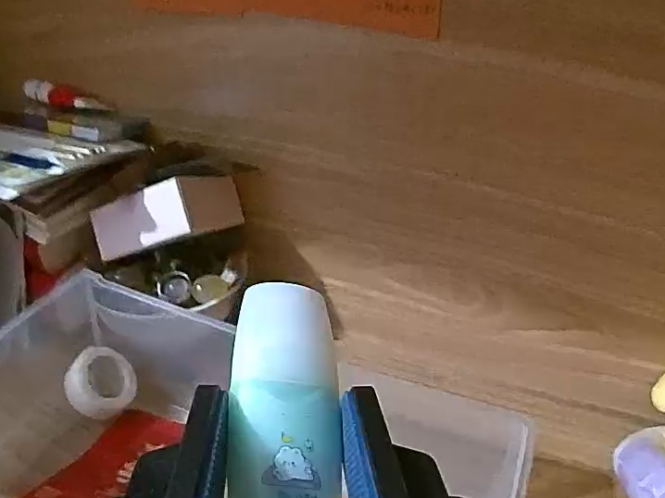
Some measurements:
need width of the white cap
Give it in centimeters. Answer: ~2.3 centimetres
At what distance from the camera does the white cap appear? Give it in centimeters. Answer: ~12.9 centimetres
